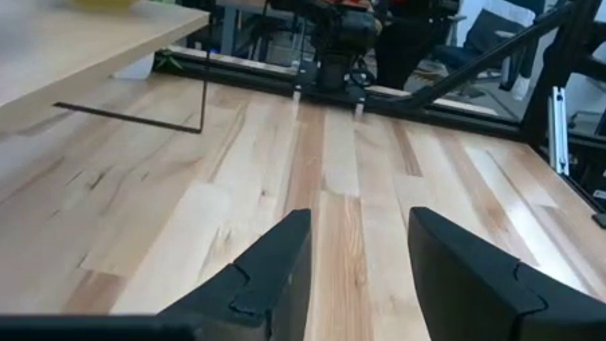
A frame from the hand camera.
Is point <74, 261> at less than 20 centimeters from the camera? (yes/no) No.
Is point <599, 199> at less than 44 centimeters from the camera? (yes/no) No.
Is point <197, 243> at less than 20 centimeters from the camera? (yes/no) No.
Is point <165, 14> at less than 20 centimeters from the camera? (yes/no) No.
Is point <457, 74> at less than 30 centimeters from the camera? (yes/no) No.
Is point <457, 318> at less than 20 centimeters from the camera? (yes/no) Yes.
